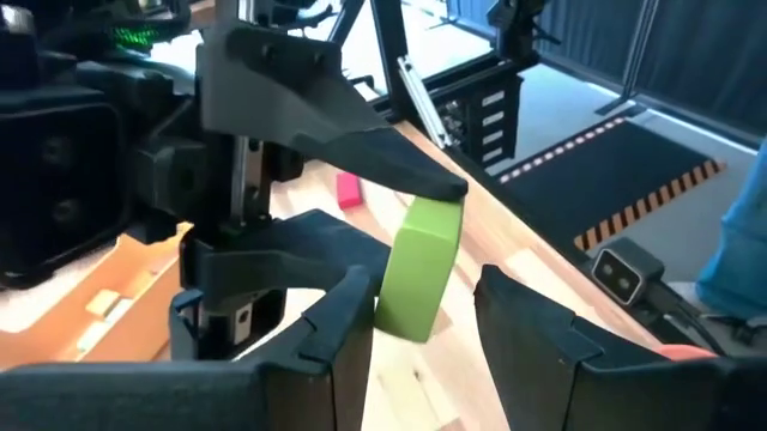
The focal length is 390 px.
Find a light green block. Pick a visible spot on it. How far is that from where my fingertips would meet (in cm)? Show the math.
Where the fingertips would meet: at (423, 287), depth ≈ 11.0 cm
Light green block: at (420, 269), depth ≈ 9.1 cm
Forward = object depth - fingertip depth = 9.1 - 11.0 = -1.9 cm
Right of the fingertips ≈ -0.2 cm
Down from the fingertips ≈ -0.7 cm
Total distance = √(forward² + right² + down²) = √((-1.9)² + (-0.2)² + (-0.7)²) = 2.0 cm
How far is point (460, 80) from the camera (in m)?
0.679
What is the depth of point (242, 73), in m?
0.107
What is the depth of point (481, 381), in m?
0.339
